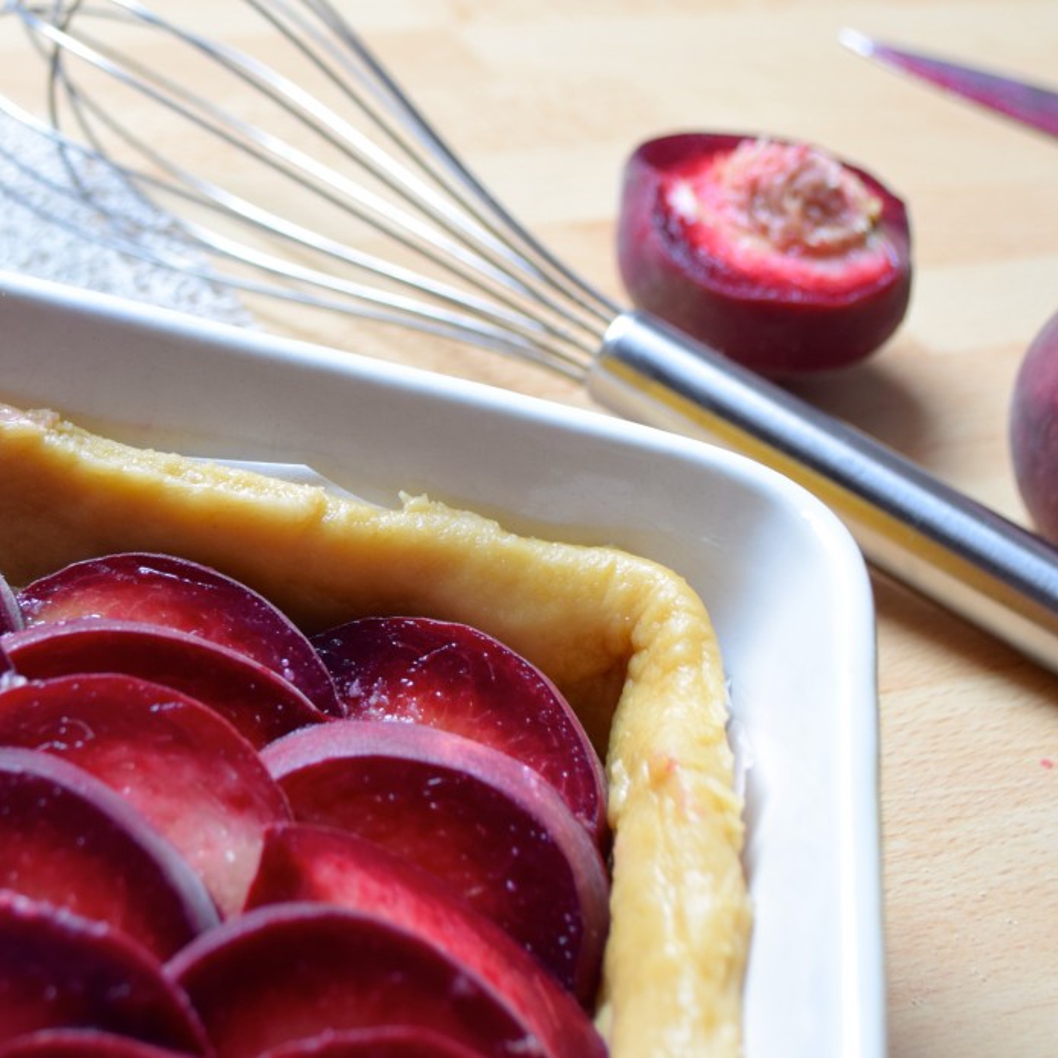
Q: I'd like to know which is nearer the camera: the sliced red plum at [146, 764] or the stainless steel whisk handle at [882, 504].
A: The sliced red plum.
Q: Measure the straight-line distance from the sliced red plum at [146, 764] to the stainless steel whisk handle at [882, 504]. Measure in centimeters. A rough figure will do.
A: 18cm.
